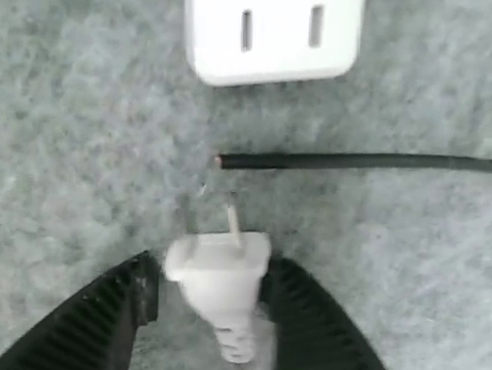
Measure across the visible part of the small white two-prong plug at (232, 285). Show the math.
Actual size: about 2.3 cm
Edge pixels: (196, 312), (269, 259)
Apparent size = sqrt((269 - 196)^2 + (312 - 259)^2) = 90 px
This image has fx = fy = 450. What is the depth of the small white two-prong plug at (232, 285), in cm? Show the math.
Distance = focal length * actual size / apparent size = 450 * 2.3 / 90 = 11.5 cm
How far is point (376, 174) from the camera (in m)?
0.116
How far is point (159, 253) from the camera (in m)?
0.118
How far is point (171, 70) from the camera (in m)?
0.099
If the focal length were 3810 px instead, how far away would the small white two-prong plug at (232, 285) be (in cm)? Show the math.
Distance = focal length * actual size / apparent size = 3810 * 2.3 / 90 = 97.4 cm
